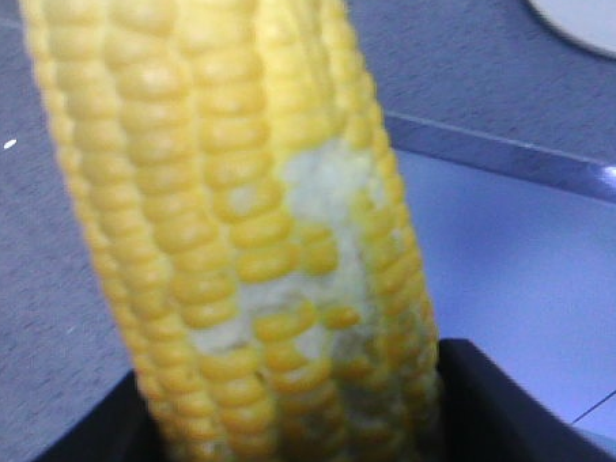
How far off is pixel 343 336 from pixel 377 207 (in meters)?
0.018

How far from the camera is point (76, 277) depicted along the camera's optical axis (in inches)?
18.90

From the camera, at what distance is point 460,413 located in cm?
10.3

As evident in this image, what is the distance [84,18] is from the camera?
0.078 metres

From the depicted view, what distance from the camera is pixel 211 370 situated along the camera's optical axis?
0.293 ft

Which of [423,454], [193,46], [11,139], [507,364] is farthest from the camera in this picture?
[507,364]

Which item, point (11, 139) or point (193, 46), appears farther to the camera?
point (11, 139)

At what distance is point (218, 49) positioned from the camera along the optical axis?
0.079m

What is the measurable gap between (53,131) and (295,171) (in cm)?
3.2

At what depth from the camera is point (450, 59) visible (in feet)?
1.809

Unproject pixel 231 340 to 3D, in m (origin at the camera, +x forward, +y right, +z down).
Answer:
(0.088, -0.010, 0.014)

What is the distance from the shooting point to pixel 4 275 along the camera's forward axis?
485 millimetres

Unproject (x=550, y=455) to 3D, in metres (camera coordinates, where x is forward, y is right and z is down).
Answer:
(0.081, 0.029, 0.027)

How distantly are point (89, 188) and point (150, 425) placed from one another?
0.035 metres

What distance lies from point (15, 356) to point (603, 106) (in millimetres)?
465

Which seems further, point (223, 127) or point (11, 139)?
point (11, 139)

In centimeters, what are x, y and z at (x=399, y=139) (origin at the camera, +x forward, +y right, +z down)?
(55.1, 7.5, -7.5)

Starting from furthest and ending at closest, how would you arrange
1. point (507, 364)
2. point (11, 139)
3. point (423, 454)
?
point (507, 364) → point (11, 139) → point (423, 454)

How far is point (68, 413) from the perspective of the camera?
1.428 ft

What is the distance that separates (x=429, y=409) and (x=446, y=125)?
0.442 metres

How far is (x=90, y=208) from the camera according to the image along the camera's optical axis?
0.289 ft

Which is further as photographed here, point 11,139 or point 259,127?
point 11,139
